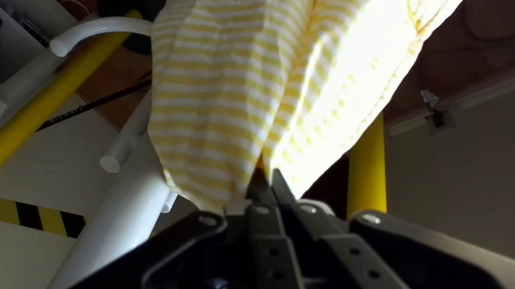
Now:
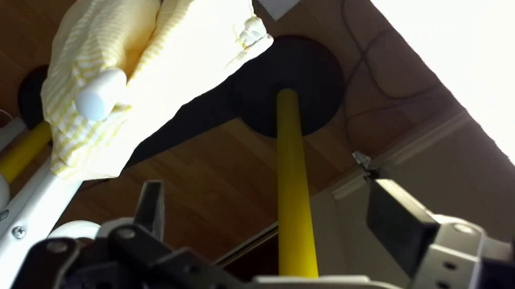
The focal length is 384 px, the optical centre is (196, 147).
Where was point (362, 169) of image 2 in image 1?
[426, 108]
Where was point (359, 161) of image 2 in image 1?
[426, 100]
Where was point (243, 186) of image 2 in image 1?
hidden
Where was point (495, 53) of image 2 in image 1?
out of view
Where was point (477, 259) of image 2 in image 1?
on the gripper
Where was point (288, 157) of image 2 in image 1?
hidden
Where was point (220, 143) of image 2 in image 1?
hidden
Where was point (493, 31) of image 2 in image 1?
out of view
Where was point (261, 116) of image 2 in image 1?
hidden
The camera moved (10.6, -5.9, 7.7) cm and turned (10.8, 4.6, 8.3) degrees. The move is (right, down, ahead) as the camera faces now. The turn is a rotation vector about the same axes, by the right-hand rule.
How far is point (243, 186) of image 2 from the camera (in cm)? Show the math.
In image 1: hidden, so can't triangulate
Estimated depth ≈ 145.7 cm
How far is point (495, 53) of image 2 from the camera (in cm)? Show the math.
In image 1: out of view, so can't triangulate
Estimated depth ≈ 38.8 cm
